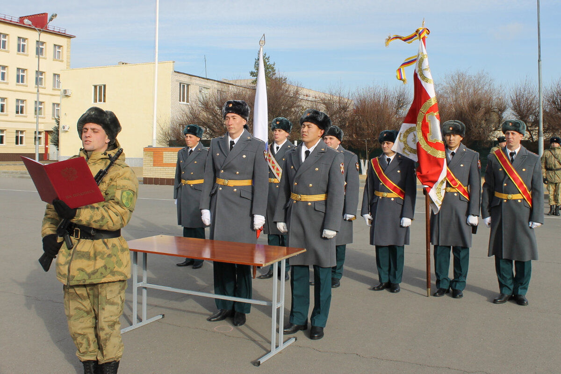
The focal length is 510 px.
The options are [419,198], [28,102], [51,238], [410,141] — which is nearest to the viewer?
[51,238]

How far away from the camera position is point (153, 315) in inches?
209

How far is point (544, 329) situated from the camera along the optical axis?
194 inches

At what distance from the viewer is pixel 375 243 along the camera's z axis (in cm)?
646

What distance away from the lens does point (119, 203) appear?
11.3 ft

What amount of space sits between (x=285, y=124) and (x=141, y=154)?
3500 centimetres

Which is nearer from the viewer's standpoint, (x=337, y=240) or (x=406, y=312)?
(x=406, y=312)

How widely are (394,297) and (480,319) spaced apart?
3.64ft

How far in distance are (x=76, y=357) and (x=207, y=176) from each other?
7.16 ft

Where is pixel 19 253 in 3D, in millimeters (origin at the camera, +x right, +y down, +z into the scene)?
(-4236, 1075, 8320)

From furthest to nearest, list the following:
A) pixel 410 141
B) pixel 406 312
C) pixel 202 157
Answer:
pixel 202 157, pixel 410 141, pixel 406 312

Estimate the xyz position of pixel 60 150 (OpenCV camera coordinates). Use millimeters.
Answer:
(-18703, -3081, 43531)

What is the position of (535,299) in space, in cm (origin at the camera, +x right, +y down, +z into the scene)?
(296, 131, 595)

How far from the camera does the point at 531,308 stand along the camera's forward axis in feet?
18.4

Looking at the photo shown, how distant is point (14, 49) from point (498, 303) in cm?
6007

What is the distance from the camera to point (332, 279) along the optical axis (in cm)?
684

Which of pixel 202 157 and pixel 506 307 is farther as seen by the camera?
pixel 202 157

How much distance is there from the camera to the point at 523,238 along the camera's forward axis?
5.83m

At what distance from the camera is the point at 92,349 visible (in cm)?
352

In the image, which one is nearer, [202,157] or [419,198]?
[202,157]

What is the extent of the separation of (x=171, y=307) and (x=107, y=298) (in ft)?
7.13

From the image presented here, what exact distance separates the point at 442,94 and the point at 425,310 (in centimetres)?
3203

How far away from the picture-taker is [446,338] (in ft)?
15.4
